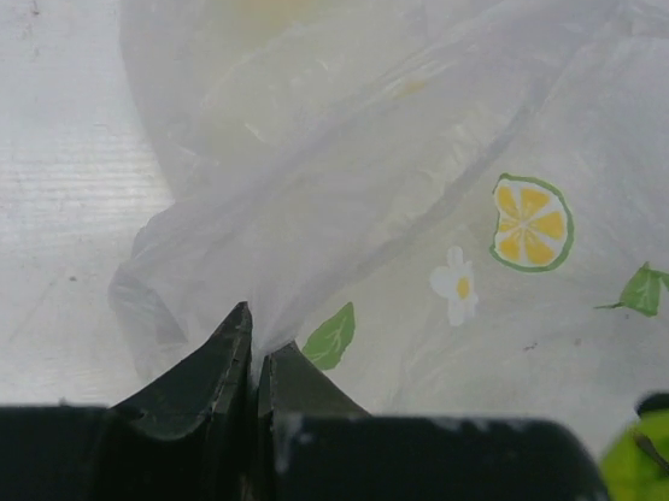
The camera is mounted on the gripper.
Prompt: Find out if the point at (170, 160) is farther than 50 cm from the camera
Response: Nope.

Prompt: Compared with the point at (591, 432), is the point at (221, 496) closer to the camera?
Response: Yep.

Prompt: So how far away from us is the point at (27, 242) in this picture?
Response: Around 26.9 cm.

